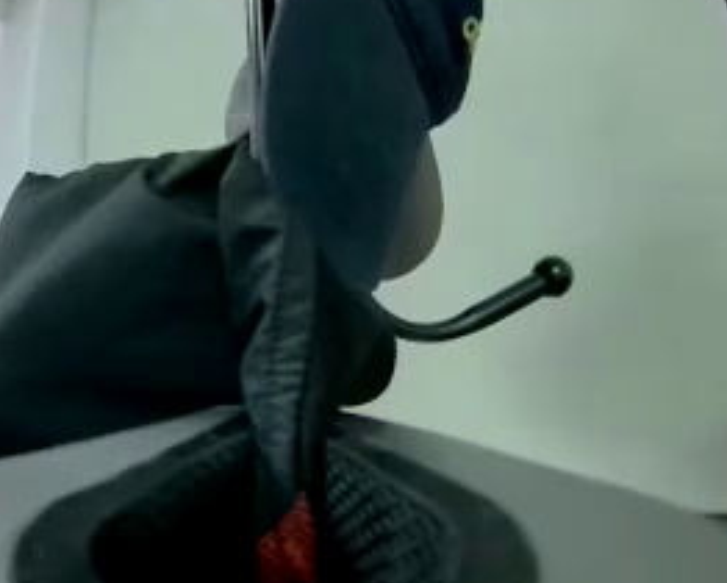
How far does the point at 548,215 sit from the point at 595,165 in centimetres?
7.7

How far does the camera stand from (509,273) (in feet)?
1.674

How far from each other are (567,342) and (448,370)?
156 millimetres

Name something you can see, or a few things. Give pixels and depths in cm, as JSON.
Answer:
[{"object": "navy cap", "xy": [375, 20], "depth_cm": 11.7}]

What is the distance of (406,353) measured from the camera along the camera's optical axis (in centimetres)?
60.2

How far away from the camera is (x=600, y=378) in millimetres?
467

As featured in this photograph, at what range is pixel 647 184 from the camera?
0.410 metres

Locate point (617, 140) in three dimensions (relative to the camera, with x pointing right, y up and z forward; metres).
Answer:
(0.285, 0.152, 0.418)

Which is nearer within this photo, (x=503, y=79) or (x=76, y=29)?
(x=503, y=79)

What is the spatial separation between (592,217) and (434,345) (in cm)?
25.4

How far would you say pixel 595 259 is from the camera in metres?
0.454

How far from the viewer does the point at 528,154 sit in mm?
475

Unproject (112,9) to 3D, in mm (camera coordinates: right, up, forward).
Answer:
(-877, 980, 1090)

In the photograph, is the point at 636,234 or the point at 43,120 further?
the point at 43,120

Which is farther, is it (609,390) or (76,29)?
(76,29)

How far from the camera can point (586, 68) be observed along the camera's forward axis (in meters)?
0.419

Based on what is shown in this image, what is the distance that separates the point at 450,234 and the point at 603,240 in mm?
183

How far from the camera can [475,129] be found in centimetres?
50.3
